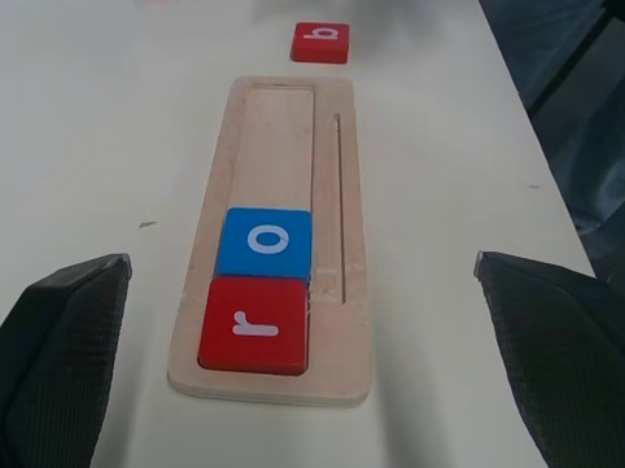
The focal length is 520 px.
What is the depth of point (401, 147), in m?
0.21
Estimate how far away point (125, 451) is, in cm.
13.3
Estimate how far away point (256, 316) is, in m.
0.14
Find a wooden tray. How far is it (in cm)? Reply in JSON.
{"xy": [287, 147], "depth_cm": 20.8}
